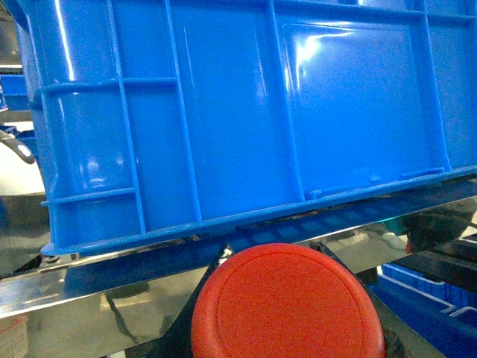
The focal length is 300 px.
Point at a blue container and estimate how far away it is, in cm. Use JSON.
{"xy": [315, 112], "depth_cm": 16.0}
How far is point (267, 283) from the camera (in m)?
0.071
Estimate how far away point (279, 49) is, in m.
0.151
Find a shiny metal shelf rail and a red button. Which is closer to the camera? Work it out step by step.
Shiny metal shelf rail: at (97, 287), depth ≈ 14.1 cm
Red button: at (280, 300), depth ≈ 6.8 cm
Comparison: 6.8 < 14.1
Closer: red button
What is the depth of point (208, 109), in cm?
13.8
